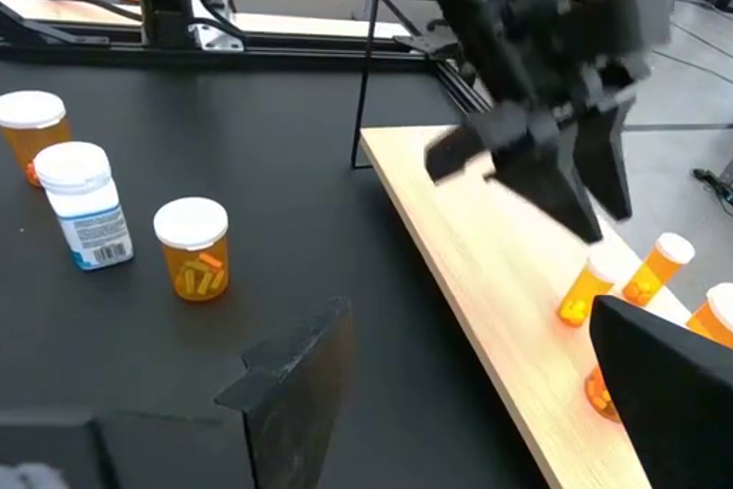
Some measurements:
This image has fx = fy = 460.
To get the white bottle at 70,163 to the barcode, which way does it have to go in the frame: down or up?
down
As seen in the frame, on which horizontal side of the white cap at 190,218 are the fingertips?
right
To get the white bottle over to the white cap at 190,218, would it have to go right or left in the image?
right
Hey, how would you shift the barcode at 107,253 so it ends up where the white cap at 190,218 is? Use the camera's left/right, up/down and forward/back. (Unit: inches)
right 2.9, up 1.0, back 1.0
